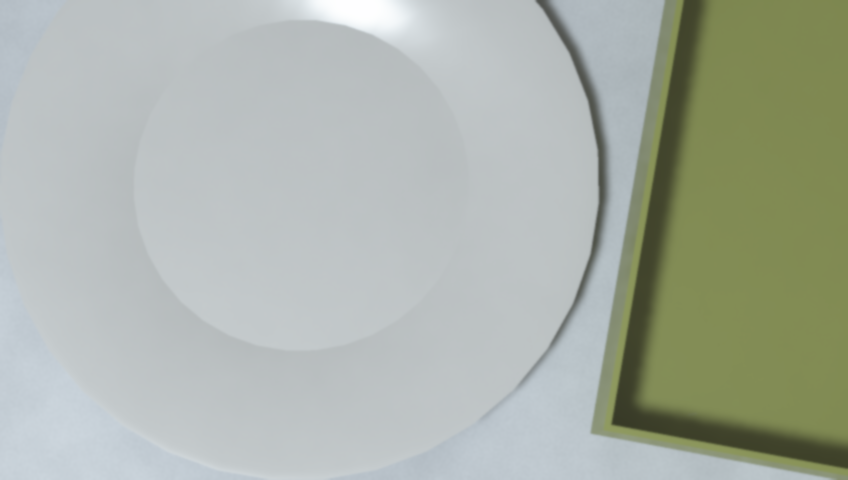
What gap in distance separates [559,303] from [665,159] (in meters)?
0.064

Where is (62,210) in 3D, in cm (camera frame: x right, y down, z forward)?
(-12.1, -1.0, 58.0)

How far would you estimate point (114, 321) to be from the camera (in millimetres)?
575

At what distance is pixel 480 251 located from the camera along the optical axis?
58.3 centimetres

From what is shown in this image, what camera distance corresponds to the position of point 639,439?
0.556 meters

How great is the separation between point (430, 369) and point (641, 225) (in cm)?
8.6

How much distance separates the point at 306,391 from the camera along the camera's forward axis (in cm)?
57.4

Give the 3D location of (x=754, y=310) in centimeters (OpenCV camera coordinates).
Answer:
(11.2, 2.4, 58.5)

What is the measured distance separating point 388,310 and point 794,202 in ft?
0.469

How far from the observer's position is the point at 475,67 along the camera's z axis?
0.589 meters

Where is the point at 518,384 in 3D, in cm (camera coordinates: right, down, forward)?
(3.2, 4.9, 58.4)

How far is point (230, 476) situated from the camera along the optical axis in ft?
1.902

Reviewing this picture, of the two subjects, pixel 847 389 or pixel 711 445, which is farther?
pixel 847 389

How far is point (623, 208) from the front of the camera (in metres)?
0.592

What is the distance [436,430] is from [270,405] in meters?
0.056

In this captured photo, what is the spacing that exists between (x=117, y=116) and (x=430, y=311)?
0.125 metres

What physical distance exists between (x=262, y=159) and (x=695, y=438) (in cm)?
17.4

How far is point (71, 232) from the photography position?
22.81 inches

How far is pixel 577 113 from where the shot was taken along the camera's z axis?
582 mm

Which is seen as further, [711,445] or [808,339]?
[808,339]
